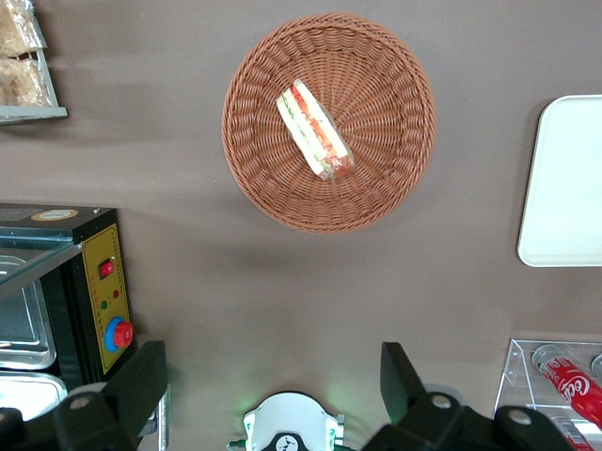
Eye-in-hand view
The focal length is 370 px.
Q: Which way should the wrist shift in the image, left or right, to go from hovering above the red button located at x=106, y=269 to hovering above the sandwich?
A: Right
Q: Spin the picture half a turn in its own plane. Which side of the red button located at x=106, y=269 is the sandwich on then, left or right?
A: Left
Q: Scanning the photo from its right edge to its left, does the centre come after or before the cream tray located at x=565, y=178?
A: After
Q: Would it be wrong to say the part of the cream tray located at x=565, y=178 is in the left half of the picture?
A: Yes
